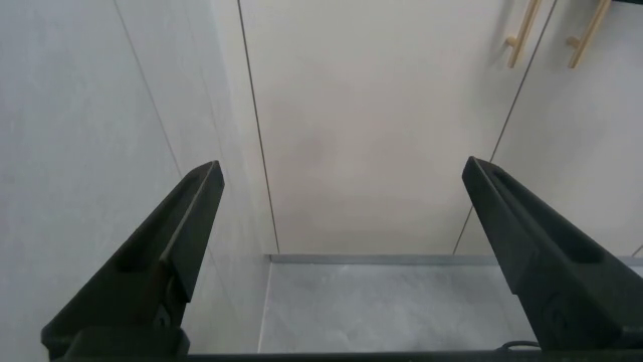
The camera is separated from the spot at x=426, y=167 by 583 millimetres.
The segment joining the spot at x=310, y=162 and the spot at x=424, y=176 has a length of 210 millimetres.
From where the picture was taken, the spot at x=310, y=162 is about 573 millimetres away.
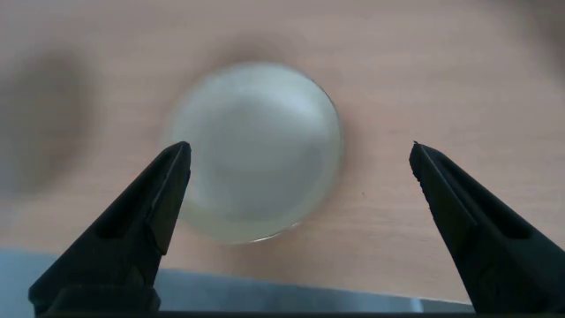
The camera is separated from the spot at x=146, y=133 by 264 millimetres.
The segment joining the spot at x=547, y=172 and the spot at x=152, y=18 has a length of 404 millimetres.
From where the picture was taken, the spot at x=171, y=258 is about 213 millimetres away.
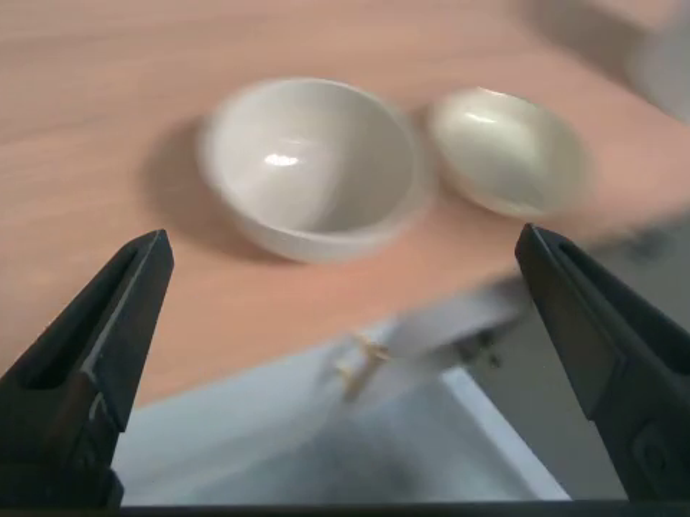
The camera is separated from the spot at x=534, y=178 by 423 millimetres.
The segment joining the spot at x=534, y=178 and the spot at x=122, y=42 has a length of 397 millimetres.
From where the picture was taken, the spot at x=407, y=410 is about 1087 millimetres away.
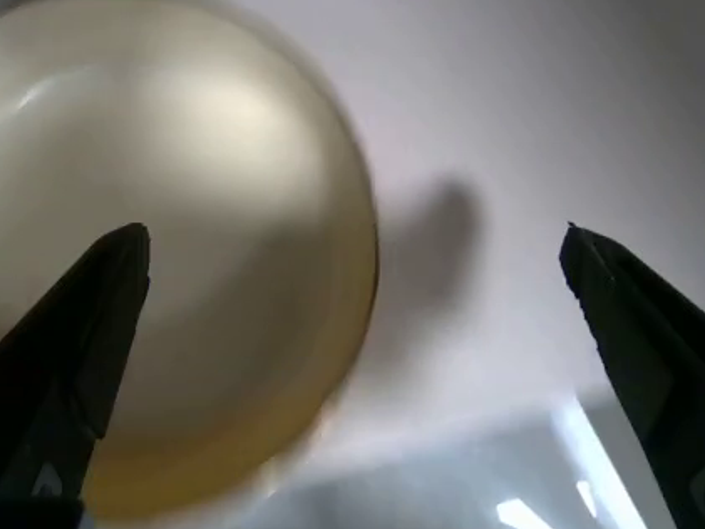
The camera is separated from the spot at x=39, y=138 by 152 millimetres.
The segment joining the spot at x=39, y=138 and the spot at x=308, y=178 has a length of 80 millimetres.
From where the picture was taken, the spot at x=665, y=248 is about 158 millimetres away.
